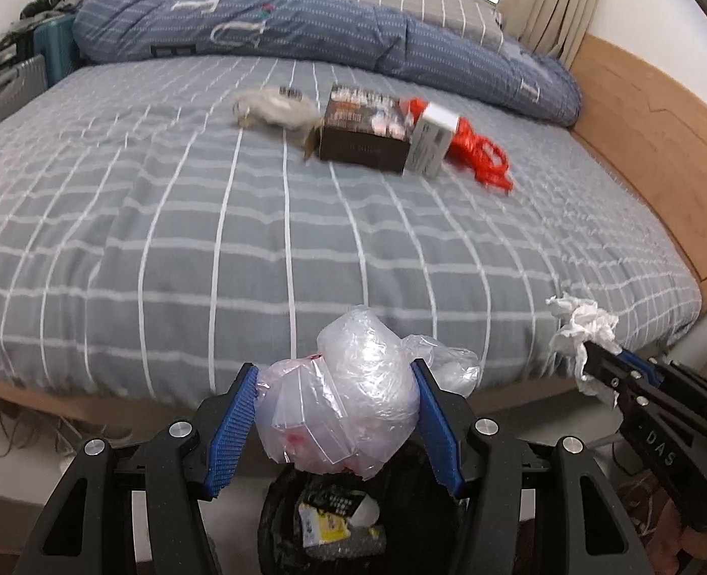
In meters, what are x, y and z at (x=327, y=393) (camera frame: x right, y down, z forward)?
(-0.008, 0.035, 0.099)

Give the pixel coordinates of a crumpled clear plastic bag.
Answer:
(345, 398)

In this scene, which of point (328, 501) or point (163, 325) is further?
point (328, 501)

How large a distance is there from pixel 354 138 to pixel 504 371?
0.250 metres

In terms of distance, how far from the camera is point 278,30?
59.9 cm

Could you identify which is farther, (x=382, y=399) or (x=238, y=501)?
(x=238, y=501)

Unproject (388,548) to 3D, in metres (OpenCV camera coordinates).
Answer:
(0.072, 0.462, 0.405)

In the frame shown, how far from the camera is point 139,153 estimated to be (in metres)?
0.237

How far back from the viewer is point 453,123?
0.951 feet

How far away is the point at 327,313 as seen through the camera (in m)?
0.187

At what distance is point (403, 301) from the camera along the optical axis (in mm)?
203

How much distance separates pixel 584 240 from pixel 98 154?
62.8 cm

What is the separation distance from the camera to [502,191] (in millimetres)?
356

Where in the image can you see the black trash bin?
[285,570]

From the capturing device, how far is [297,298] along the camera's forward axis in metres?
0.184

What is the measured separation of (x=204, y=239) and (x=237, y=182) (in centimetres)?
7.4

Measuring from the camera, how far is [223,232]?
0.624 ft

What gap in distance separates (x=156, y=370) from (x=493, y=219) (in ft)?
1.039

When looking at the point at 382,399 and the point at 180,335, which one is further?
the point at 180,335
